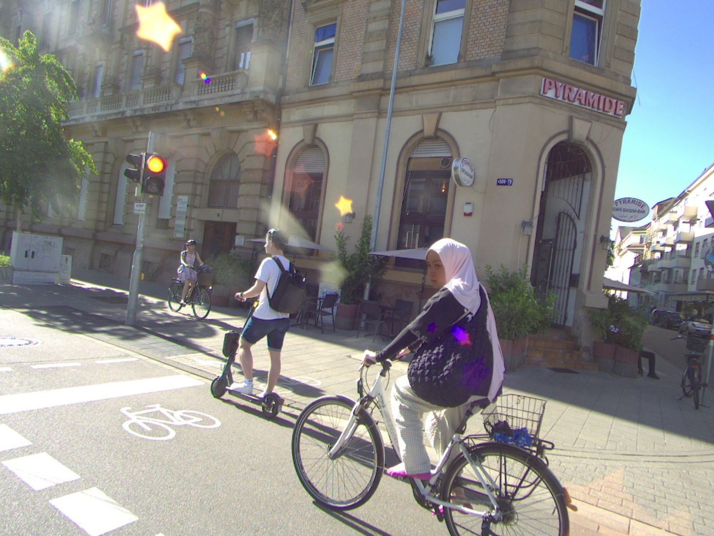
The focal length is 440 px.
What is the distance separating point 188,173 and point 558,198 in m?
12.7

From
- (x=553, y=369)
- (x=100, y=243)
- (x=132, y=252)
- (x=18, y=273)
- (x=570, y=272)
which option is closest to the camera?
(x=553, y=369)

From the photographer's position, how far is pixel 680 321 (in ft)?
111

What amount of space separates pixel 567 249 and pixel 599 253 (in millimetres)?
762

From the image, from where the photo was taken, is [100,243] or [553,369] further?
[100,243]

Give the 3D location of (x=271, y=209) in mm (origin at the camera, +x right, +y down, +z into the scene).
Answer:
(-2691, -1770, 14213)

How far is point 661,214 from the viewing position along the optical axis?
212 feet

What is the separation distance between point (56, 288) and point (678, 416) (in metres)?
15.4

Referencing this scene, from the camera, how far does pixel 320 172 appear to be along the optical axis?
1339cm

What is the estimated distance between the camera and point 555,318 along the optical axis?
35.4 feet

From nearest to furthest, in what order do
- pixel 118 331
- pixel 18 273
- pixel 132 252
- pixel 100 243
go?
pixel 118 331, pixel 18 273, pixel 132 252, pixel 100 243

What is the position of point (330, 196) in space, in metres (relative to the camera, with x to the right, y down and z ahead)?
(-0.75, -1.97, 12.85)

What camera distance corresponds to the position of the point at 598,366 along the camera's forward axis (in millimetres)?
9580

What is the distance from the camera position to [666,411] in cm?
682

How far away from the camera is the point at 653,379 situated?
9.60 m

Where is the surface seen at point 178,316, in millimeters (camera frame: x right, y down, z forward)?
(-4127, 1093, 10471)

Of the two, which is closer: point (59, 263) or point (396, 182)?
point (396, 182)

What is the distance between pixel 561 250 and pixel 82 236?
20103 millimetres

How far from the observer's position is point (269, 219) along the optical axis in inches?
561

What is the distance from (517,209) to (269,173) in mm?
8074

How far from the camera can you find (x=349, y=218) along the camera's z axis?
11964mm

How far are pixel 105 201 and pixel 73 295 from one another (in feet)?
30.9

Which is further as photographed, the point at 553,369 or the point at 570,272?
the point at 570,272
